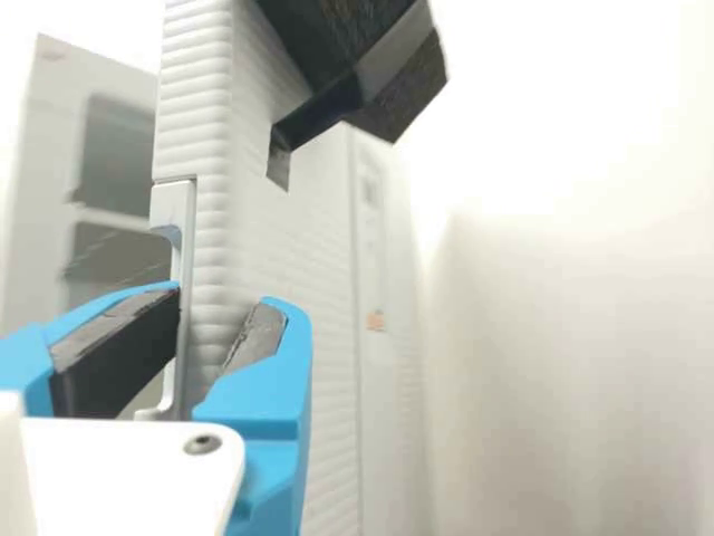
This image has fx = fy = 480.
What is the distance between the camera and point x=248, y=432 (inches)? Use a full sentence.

Measured from the camera, point x=248, y=432 is 3.0 inches away.

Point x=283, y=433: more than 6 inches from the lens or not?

No

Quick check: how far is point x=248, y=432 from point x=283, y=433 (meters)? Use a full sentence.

The Euclidean distance from point x=248, y=432 to point x=283, y=433 measures 0.006 meters.

